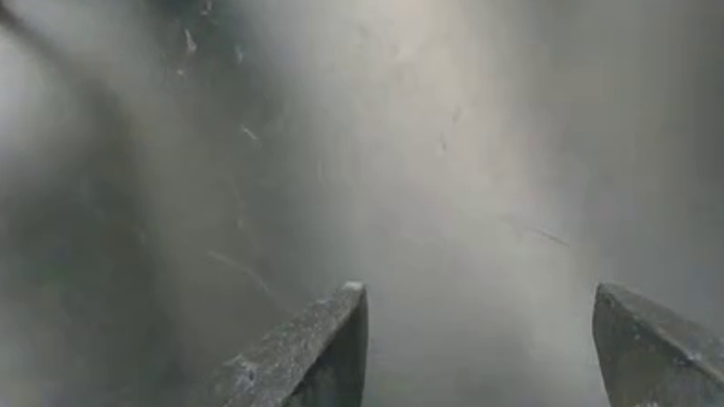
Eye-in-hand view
closer one? point (646, 285) / point (541, 68)
point (646, 285)
distance from camera to point (341, 37)? In centimeters, please. A rough figure will do.
38 cm
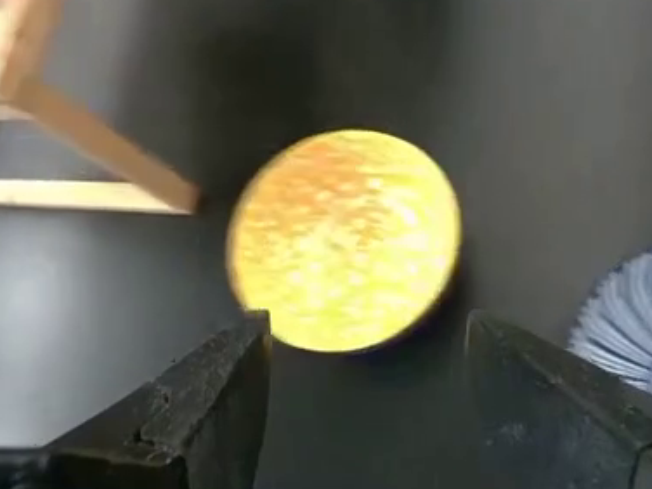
closer one? point (368, 380) / point (243, 401)
point (243, 401)
distance from camera to point (635, 347)? In centimeters, please. A rough figure will do.
27 cm
